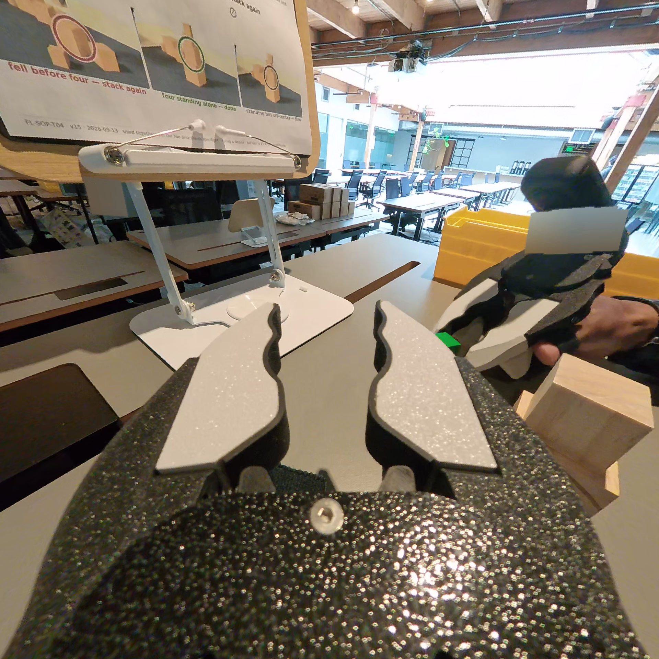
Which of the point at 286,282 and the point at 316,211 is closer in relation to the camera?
the point at 286,282

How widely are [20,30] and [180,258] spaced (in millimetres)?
1536

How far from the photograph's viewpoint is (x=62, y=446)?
18.1 centimetres

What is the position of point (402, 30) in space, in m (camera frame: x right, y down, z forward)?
(1.315, -5.401, 4.986)

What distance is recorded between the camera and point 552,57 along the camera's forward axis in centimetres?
451.2

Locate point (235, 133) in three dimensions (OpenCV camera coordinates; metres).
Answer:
(-0.092, -0.193, 0.271)

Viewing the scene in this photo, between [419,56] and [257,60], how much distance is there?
652.5cm

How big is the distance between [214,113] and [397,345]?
296 mm

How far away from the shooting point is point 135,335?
284mm

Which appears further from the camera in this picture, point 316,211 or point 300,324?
point 316,211

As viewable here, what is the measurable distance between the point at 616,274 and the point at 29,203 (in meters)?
5.758

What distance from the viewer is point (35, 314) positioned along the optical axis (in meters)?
1.069

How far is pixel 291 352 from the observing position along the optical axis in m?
0.284

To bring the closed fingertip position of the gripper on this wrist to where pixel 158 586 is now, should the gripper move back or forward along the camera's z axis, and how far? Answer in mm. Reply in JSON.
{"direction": "back", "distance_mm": 102}

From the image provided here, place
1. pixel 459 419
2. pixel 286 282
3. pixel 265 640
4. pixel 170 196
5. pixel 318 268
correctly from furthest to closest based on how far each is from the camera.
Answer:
pixel 170 196 → pixel 318 268 → pixel 286 282 → pixel 459 419 → pixel 265 640

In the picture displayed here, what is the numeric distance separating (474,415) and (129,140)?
0.296m

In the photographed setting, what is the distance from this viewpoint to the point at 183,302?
285 millimetres

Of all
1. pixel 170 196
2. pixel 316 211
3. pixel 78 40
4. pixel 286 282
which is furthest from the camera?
pixel 316 211

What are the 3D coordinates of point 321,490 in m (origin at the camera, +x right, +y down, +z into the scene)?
(-0.005, 0.100, 0.171)

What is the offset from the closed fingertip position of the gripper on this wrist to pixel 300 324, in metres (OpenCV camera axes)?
(-0.033, 0.004, 0.179)

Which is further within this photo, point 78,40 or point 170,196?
point 170,196

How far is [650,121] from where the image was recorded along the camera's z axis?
3.744 metres

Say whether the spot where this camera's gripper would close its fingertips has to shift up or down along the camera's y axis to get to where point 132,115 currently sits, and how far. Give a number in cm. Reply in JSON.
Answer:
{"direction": "up", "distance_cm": 15.6}

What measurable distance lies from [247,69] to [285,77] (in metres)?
0.051

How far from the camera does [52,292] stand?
3.981 feet

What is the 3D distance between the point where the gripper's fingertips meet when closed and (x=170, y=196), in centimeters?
237.5

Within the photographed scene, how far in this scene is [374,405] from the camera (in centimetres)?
7.6
